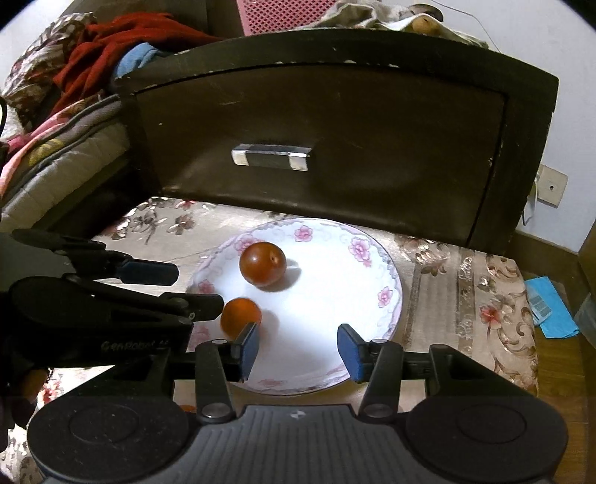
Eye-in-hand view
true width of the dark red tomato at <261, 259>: 41 millimetres
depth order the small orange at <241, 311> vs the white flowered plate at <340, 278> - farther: the white flowered plate
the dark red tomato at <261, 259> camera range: 233 millimetres
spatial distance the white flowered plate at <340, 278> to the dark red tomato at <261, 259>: 73 millimetres
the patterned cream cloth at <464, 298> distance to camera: 224 millimetres
